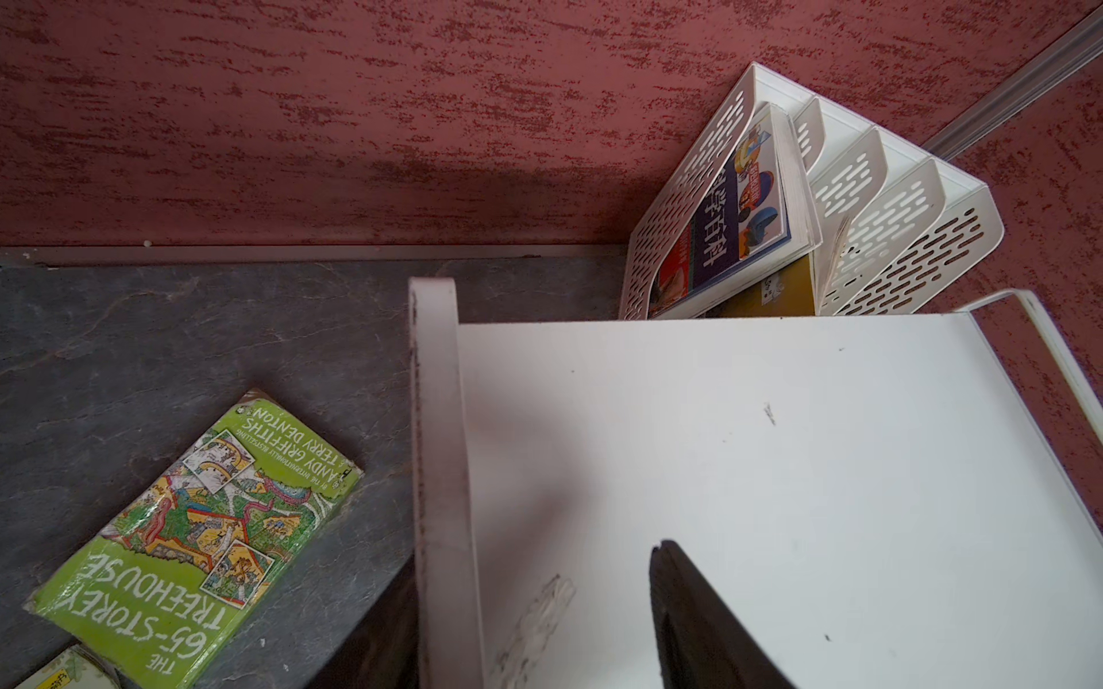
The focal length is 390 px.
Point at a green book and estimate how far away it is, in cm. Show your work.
Position in the image: (155, 594)
Edge pixels: (141, 495), (262, 595)
Size in pixels = sqrt((262 - 141)^2 + (595 - 495)^2) = 157 px
Physical size: about 12.6 cm
Distance from the camera = focal length * physical size / size in pixels = 390 * 12.6 / 157 = 31.3 cm
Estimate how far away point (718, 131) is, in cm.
44.4
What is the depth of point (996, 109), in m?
0.53
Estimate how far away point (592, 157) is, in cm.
48.0
